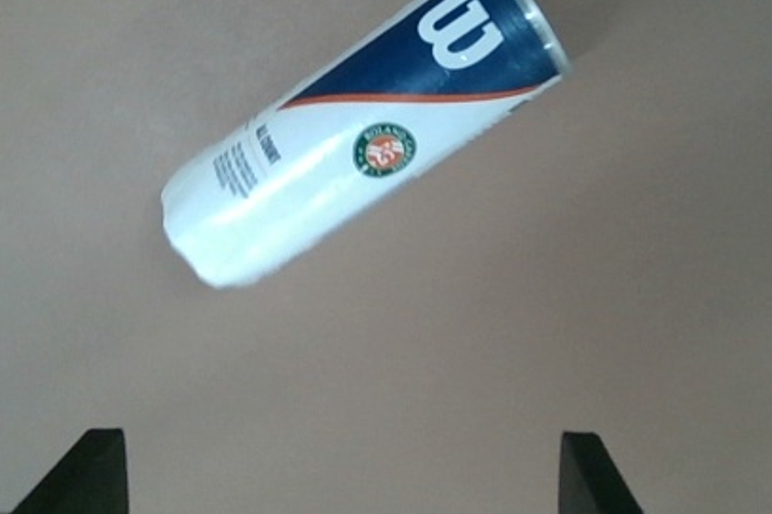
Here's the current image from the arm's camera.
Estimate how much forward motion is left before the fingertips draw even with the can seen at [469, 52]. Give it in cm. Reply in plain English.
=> 17.8 cm.
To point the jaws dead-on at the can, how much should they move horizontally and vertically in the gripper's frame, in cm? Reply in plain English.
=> Translate 4.6 cm to the right and 11.1 cm up.
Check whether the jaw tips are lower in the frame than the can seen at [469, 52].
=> Yes.
